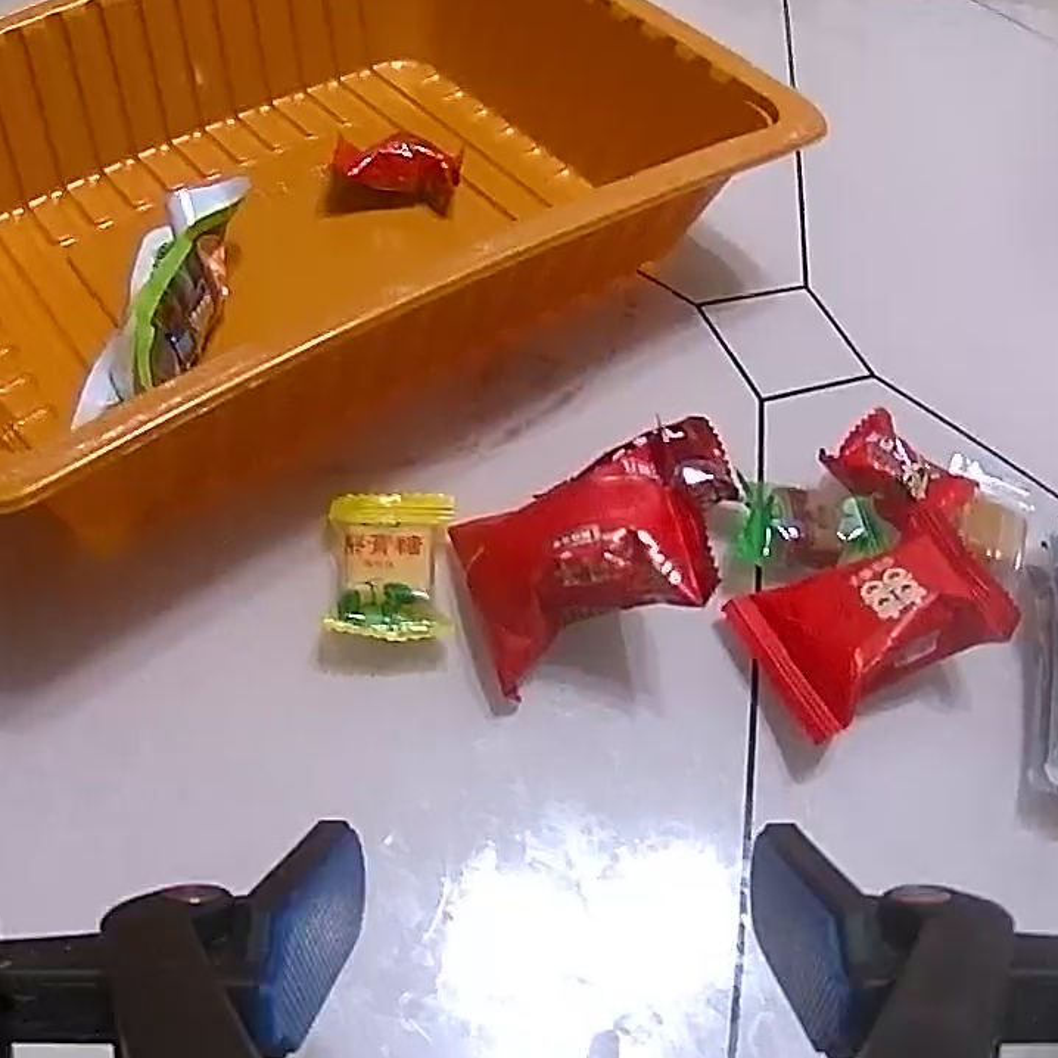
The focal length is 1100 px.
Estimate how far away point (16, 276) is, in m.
0.329
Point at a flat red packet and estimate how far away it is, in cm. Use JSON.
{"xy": [870, 610], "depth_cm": 26.5}
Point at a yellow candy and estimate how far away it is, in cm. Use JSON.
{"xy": [386, 584], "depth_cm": 26.6}
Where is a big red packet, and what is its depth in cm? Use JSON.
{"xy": [590, 557], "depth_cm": 25.0}
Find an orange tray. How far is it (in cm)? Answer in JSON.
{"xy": [744, 152], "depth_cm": 30.3}
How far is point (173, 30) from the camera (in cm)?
35.0
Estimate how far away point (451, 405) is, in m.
0.322
